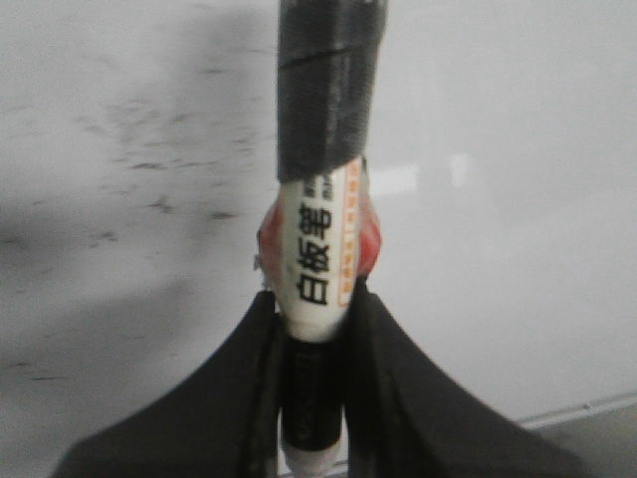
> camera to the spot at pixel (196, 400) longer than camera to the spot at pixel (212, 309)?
Nope
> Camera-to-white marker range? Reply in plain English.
Along the camera's viewing axis, the white marker is 3.8 inches out.
